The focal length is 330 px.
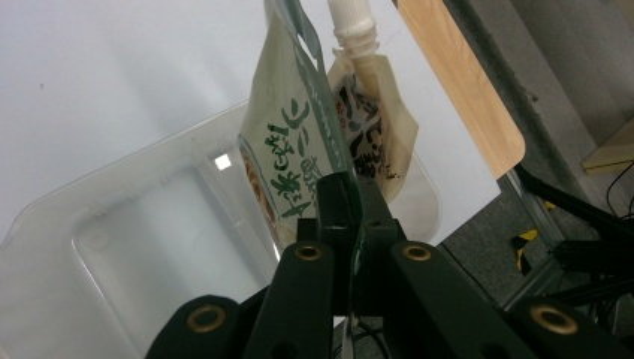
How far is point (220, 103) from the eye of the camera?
275 millimetres

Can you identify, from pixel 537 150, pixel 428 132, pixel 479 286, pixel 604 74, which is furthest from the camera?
pixel 604 74

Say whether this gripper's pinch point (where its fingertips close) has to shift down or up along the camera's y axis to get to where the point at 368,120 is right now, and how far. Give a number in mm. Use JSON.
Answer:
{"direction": "up", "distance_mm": 39}

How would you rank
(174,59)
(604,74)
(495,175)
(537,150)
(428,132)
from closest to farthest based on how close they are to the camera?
(174,59)
(428,132)
(495,175)
(537,150)
(604,74)

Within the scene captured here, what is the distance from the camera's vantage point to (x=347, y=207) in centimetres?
9.0

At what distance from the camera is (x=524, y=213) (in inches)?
46.15

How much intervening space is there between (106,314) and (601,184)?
1.648 metres

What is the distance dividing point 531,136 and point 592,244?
1.375ft

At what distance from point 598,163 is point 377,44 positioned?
1.485 meters

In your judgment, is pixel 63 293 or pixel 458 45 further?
pixel 458 45

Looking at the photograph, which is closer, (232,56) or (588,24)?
(232,56)

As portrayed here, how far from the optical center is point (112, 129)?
0.247m

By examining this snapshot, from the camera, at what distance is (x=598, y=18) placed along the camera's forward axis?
57.49 inches

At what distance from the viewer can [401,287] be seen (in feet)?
0.214

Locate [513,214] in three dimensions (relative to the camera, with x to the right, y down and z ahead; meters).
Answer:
(0.707, 0.128, 1.157)

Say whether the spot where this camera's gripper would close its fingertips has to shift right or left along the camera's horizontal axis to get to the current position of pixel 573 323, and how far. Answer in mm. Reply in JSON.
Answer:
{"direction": "right", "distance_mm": 33}

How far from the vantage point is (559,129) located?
4.168ft

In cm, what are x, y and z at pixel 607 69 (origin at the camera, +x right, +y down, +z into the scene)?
(128.0, -48.1, 141.8)

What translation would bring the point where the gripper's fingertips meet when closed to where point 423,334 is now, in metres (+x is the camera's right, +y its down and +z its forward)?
(0.010, 0.020, -0.057)

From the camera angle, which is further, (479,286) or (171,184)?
(479,286)

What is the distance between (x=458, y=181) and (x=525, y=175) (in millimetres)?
1011

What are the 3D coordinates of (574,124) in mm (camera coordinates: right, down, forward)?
(1043, -218, 1299)

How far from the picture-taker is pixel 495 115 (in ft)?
1.287

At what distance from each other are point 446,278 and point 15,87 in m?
0.308

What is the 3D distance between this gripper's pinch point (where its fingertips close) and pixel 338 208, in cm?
2.4

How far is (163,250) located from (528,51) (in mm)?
1535

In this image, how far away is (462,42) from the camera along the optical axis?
15.61 inches
